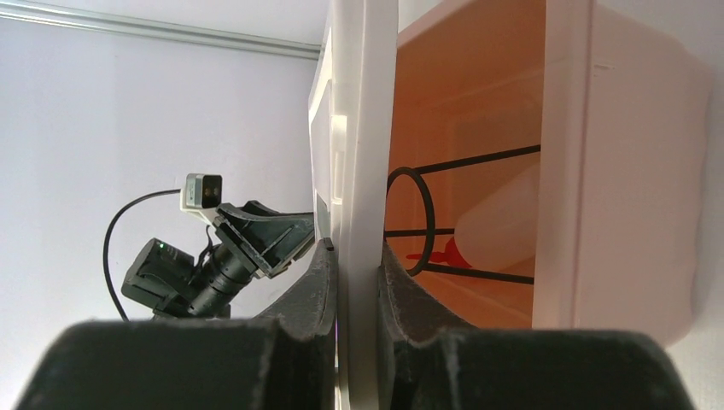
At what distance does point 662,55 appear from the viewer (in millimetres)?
187

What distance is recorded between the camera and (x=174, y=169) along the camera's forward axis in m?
0.82

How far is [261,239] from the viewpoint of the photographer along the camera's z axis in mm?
421

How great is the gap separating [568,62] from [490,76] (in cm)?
15.1

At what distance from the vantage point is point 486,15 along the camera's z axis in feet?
0.64

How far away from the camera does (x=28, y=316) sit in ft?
2.40

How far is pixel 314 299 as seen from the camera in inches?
3.42

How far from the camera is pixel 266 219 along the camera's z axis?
420mm

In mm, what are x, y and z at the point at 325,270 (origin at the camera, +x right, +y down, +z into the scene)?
(-11, 19, 107)

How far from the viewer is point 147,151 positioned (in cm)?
79.5

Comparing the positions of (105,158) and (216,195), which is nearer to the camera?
(216,195)

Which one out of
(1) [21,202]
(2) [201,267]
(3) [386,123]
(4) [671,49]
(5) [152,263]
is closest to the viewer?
(3) [386,123]

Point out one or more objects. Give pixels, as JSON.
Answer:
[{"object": "bottle", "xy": [435, 254]}]

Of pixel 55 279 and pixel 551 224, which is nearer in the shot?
pixel 551 224

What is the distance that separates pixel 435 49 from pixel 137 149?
0.77 meters

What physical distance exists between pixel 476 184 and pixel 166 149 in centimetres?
70.7

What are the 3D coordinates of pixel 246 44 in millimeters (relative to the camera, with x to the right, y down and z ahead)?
(-274, -369, 844)

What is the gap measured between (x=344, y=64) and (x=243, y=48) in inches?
33.85
